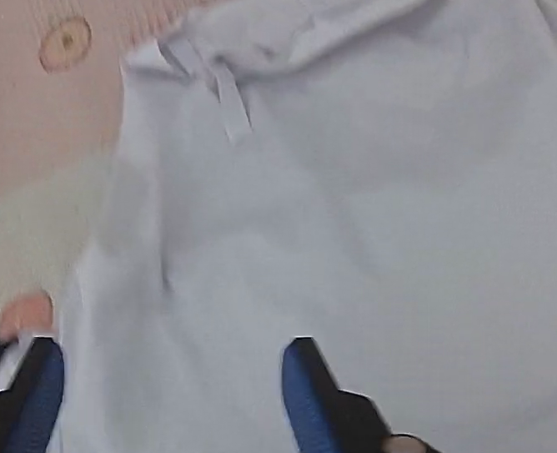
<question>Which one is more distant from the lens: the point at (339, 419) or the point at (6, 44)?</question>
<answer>point at (6, 44)</answer>
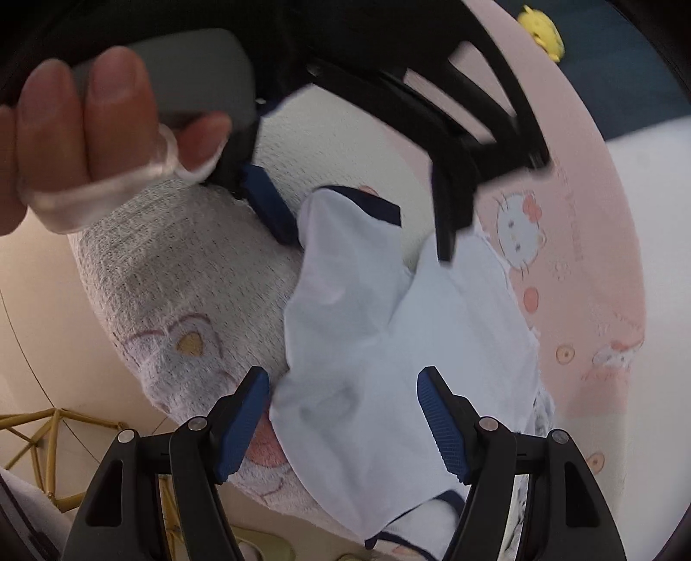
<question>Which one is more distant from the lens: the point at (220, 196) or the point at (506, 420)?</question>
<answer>point at (506, 420)</answer>
